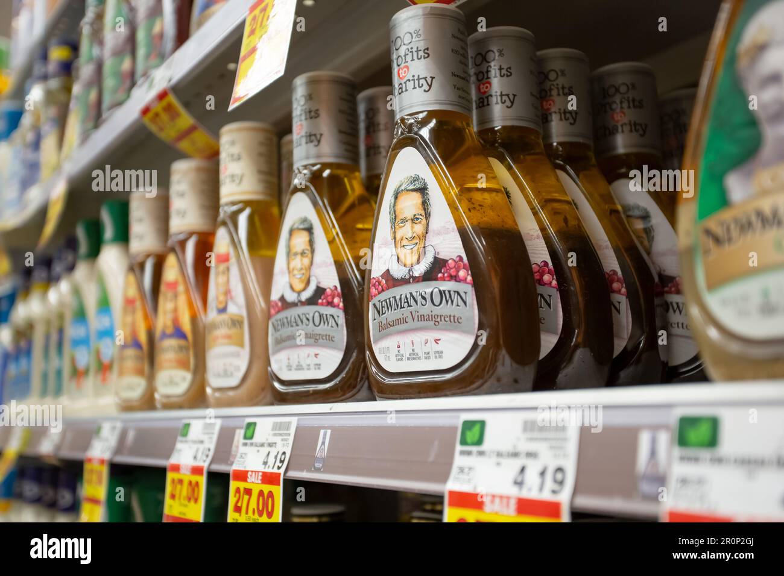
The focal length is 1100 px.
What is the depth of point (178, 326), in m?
0.86
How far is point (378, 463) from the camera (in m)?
0.57
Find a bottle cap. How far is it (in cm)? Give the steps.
Pixel: (504, 78)
Opposite edges: (499, 26), (509, 125)
Apparent size = √((509 − 499)² + (125 − 26)²) = 100 px
True size ≈ 5.9 cm
Distance from the camera = focal length × true size / apparent size = 1100 × 5.9 / 100 = 64.9 cm
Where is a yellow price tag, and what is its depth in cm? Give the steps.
Pixel: (178, 126)
Opposite edges: (149, 103), (214, 156)
Apparent size = √((214 − 149)² + (156 − 103)²) = 84 px
True size ≈ 7.0 cm
Distance from the camera = focal length × true size / apparent size = 1100 × 7.0 / 84 = 91.7 cm
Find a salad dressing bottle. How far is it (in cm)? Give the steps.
Pixel: (443, 236)
Opposite edges: (424, 7), (459, 393)
Apparent size = √((459 − 424)² + (393 − 7)²) = 388 px
True size ≈ 21.3 cm
Distance from the camera = focal length × true size / apparent size = 1100 × 21.3 / 388 = 60.4 cm
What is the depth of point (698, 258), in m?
0.48
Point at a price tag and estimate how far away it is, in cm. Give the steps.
Pixel: (511, 469)
Opposite edges: (447, 482), (575, 457)
Apparent size = √((575 − 447)² + (482 − 457)²) = 130 px
True size ≈ 6.0 cm
Distance from the camera = focal length × true size / apparent size = 1100 × 6.0 / 130 = 50.8 cm
